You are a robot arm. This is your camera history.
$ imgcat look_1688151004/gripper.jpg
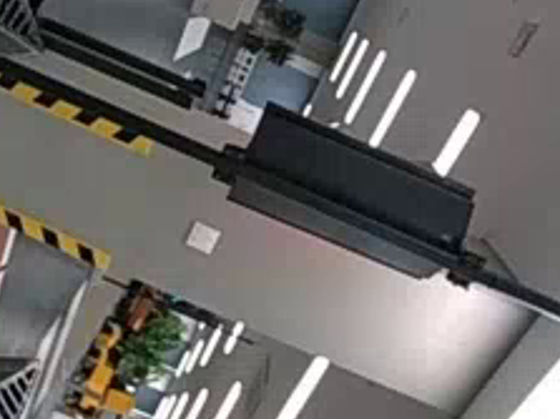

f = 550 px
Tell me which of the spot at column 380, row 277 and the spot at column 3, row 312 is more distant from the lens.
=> spot at column 3, row 312
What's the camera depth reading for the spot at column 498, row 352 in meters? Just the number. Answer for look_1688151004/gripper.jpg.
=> 2.61
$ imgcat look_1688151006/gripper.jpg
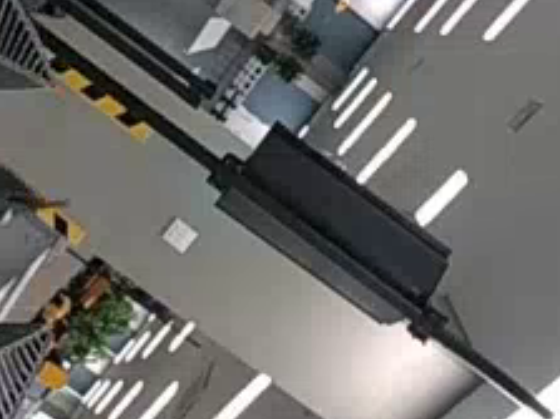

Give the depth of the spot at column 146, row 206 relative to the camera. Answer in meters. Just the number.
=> 2.37
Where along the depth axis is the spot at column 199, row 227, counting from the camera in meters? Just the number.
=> 2.39
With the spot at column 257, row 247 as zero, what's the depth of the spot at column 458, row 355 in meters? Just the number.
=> -0.71
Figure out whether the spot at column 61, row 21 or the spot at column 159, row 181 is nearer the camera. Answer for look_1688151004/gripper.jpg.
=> spot at column 159, row 181
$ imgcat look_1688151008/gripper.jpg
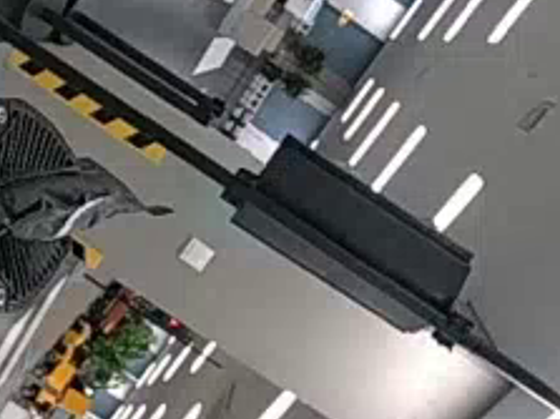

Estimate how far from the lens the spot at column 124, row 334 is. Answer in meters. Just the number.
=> 9.20
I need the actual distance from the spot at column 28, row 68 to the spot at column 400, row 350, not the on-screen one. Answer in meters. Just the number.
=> 2.03
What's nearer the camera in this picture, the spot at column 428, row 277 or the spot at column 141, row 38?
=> spot at column 428, row 277
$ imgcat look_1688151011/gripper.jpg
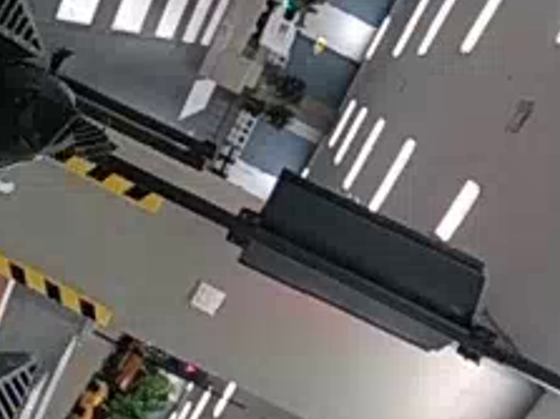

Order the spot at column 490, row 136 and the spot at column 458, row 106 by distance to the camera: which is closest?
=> spot at column 490, row 136
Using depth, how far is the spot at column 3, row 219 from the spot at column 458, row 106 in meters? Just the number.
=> 4.52
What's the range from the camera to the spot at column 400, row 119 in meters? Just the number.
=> 7.56
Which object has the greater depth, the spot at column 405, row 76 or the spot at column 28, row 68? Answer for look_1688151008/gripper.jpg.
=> spot at column 405, row 76
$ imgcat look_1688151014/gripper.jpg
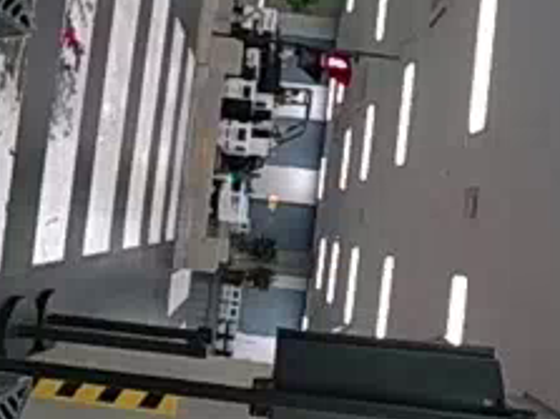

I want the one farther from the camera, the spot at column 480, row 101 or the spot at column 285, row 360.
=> spot at column 480, row 101
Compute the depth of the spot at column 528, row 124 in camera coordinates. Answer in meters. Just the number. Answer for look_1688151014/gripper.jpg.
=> 3.58
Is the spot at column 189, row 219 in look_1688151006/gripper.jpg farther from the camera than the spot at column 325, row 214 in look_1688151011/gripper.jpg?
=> Yes.
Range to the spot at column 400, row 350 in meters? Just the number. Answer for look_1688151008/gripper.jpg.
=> 2.50
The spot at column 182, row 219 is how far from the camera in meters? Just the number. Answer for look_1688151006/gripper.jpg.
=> 2.38
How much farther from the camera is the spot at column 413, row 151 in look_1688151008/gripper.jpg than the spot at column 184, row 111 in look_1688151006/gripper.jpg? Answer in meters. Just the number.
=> 3.74
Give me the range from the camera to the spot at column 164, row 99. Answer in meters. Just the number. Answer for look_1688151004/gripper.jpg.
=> 2.27
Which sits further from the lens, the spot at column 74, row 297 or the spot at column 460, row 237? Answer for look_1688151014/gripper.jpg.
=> spot at column 460, row 237
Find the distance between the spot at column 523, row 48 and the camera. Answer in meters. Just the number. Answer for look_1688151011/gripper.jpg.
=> 4.66
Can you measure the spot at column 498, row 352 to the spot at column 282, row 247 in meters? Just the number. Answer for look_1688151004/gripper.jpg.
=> 1.14
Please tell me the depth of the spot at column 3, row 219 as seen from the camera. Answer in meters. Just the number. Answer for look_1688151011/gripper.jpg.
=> 2.34
